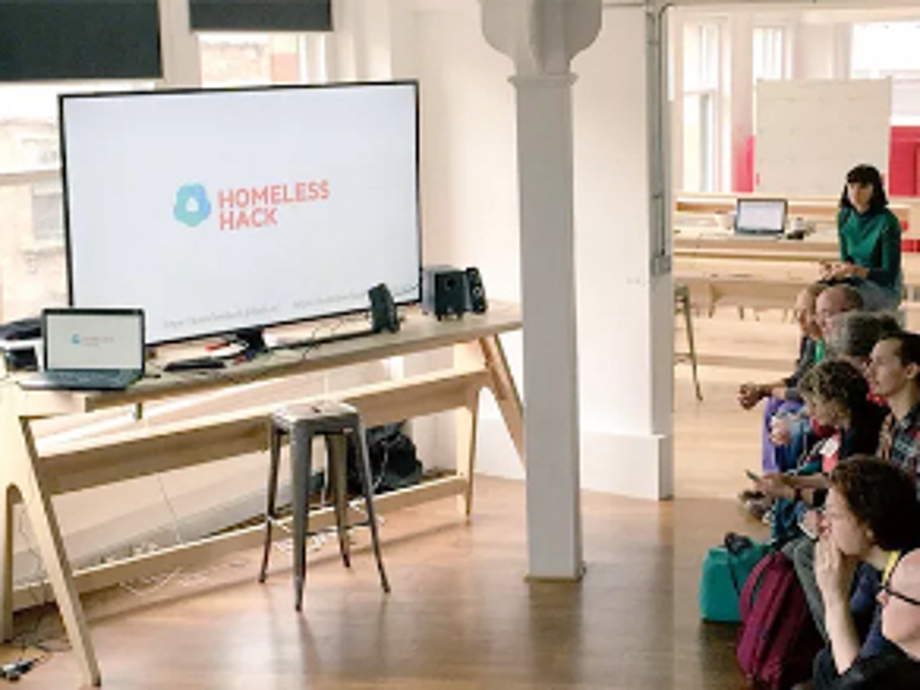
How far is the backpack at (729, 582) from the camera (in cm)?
596.1
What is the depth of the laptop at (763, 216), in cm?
1048.4
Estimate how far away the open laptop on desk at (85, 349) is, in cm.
575.0
